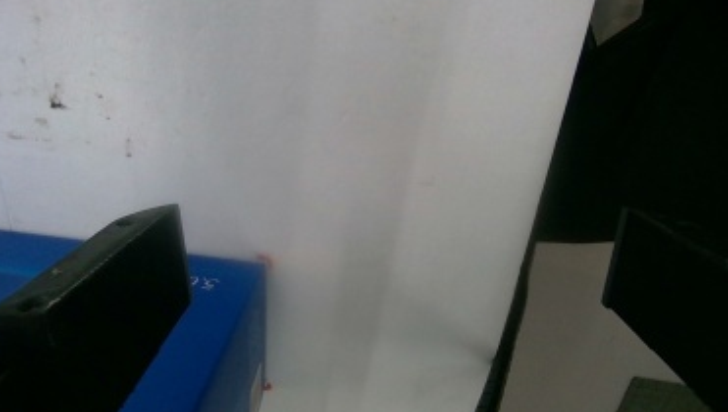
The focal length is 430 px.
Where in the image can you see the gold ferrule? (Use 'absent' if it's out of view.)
absent

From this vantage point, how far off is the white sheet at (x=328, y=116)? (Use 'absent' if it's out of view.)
It's about 21.1 cm away.

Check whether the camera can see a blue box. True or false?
true

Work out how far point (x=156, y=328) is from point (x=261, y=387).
~20.2 cm

